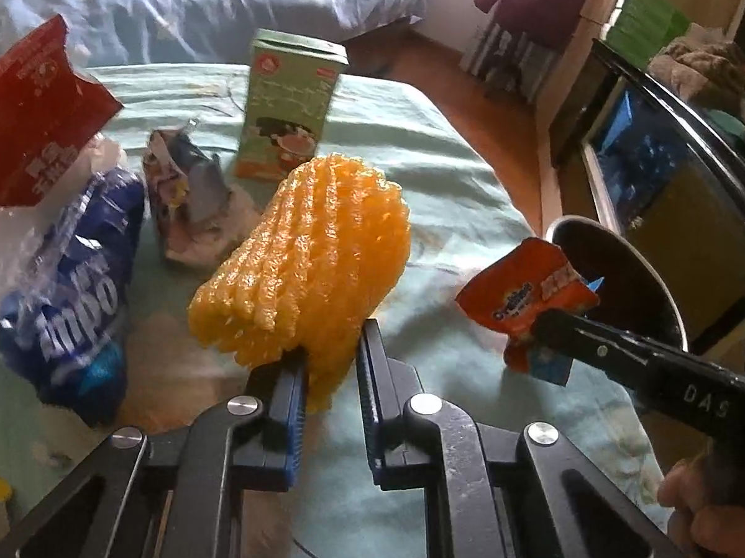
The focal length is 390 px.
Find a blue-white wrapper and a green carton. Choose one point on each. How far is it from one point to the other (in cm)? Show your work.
Blue-white wrapper: pixel (63, 326), depth ≈ 9.5 cm
Green carton: pixel (294, 71), depth ≈ 17.7 cm
Gap in the image plane ≈ 12.6 cm
Depth gap = 17.7 - 9.5 = 8.2 cm
Straight-line distance = sqrt(gap in the image plane^2 + depth gap^2) = sqrt(12.6^2 + 8.2^2) = 15.0 cm
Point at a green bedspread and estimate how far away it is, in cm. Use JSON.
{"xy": [380, 525], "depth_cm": 11.1}
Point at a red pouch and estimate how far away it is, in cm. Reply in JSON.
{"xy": [35, 113], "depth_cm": 9.8}
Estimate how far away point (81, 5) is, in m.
0.32
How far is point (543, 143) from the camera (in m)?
1.54
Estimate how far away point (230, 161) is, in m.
0.23
